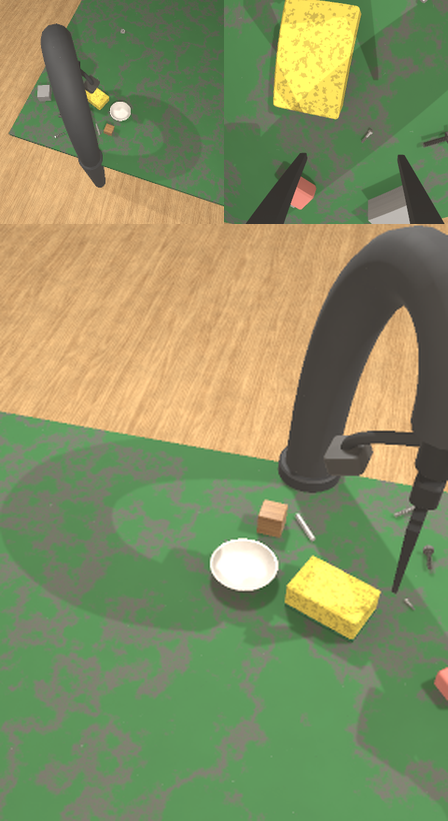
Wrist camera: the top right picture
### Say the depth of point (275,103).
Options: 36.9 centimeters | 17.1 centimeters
17.1 centimeters

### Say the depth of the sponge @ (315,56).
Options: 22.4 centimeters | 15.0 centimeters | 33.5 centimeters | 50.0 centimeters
15.0 centimeters

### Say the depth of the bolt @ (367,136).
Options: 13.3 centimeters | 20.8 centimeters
20.8 centimeters

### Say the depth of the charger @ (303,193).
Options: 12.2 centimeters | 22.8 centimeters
22.8 centimeters

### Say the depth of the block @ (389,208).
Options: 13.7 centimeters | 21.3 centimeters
21.3 centimeters

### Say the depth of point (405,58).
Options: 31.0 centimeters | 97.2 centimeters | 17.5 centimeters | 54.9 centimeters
17.5 centimeters

